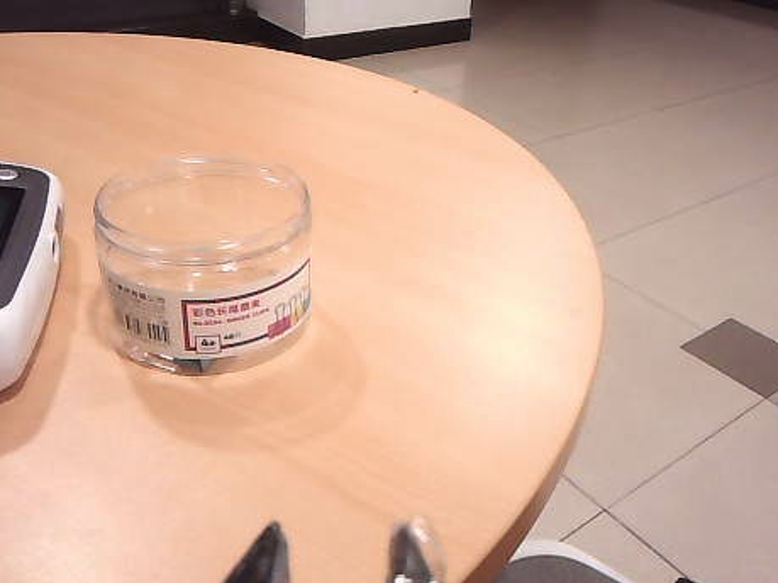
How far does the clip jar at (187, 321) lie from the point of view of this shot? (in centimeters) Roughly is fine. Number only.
34
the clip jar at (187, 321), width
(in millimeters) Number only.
91
